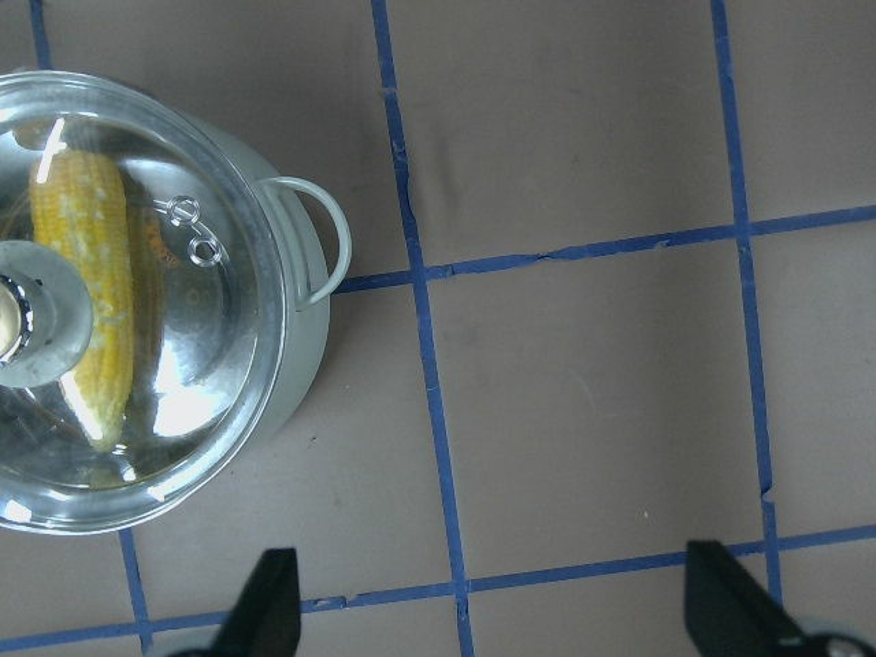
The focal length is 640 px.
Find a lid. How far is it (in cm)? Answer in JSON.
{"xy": [144, 300], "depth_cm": 39.9}
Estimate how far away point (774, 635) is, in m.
0.110
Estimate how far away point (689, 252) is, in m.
0.459
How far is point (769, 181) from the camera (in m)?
0.455
